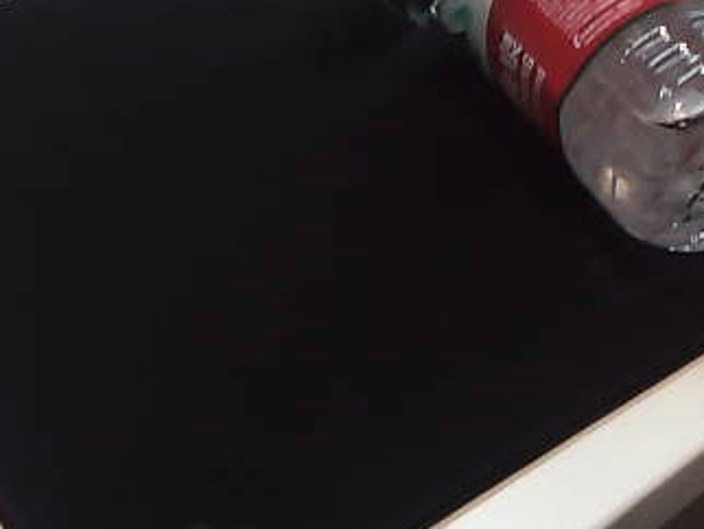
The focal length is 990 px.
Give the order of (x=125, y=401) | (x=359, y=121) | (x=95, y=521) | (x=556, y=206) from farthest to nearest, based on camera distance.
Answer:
(x=359, y=121), (x=556, y=206), (x=125, y=401), (x=95, y=521)

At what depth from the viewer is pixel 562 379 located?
25.5cm

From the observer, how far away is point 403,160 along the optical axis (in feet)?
1.037

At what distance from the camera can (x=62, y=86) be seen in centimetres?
34.6

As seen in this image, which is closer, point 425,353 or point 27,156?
point 425,353

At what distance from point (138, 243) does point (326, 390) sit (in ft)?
0.252

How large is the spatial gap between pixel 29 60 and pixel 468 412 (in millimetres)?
215

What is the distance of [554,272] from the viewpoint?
0.282m

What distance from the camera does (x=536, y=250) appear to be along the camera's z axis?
0.287 metres

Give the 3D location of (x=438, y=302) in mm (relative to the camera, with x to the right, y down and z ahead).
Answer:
(23, 10, 273)

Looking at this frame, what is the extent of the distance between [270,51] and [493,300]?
0.144 m

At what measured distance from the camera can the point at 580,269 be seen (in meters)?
0.283

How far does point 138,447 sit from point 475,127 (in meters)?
0.157

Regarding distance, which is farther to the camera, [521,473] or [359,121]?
[359,121]

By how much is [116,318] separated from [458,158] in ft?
0.392

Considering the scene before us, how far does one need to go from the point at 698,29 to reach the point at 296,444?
5.78 inches

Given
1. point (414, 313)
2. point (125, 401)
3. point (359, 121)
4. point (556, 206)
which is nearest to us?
point (125, 401)

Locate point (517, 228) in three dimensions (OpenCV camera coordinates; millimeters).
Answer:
(49, -11, 294)

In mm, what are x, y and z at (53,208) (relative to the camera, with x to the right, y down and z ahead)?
(-91, -17, 299)

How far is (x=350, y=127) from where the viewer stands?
329 mm

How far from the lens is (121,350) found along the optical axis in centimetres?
25.9

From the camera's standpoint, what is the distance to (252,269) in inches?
11.03

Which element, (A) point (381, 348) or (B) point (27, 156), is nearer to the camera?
(A) point (381, 348)
